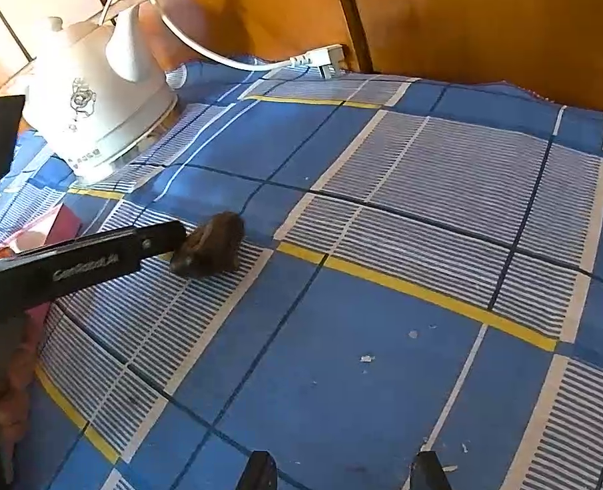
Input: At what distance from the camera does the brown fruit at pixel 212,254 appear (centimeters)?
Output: Roughly 22.5 cm from the viewpoint.
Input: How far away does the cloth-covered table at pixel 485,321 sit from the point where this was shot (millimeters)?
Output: I'd estimate 174 mm.
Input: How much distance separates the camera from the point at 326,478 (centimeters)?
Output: Roughly 14.9 cm from the viewpoint.
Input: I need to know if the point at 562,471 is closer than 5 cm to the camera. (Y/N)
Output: N.
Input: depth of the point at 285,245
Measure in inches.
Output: Maybe 9.7 in.
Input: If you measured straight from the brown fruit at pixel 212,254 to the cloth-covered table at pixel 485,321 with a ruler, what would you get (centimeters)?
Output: Just about 14.7 cm.
